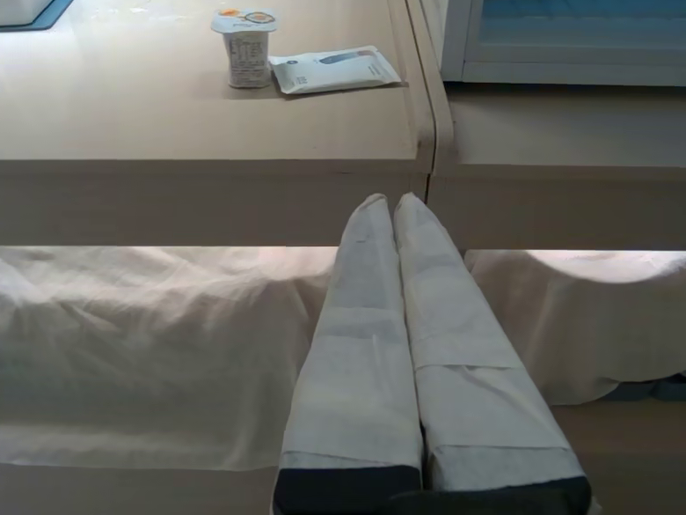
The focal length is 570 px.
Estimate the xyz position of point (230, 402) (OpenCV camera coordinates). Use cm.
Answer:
(-15.8, 20.3, 80.8)

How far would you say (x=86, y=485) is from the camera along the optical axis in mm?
860

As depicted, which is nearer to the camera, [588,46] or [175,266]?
[588,46]

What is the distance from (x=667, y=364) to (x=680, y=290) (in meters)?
0.12

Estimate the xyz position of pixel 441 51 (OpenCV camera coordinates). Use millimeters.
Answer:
(92, -194, 537)

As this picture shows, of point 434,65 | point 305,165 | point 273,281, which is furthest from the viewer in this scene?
point 273,281

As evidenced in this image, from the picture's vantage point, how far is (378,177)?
0.49 meters

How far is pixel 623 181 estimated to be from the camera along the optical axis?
19.15 inches

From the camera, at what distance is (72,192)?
0.49 m

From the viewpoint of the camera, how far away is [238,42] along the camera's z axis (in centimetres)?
53.9

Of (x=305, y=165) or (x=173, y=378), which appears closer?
(x=305, y=165)

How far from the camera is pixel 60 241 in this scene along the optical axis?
0.54 meters

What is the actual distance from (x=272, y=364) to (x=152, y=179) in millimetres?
372

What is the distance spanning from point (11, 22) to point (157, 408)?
53.7cm

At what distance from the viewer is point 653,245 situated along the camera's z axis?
0.54 m

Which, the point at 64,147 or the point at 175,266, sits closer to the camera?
the point at 64,147

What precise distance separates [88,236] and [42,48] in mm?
276

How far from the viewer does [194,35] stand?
2.230ft

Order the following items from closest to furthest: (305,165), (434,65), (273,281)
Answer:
(305,165) → (434,65) → (273,281)

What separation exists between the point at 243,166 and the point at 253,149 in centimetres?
1.9

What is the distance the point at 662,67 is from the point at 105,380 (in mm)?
779

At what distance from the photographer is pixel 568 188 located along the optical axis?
49.2cm

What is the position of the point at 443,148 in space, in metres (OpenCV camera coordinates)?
(0.082, -0.089, 0.467)
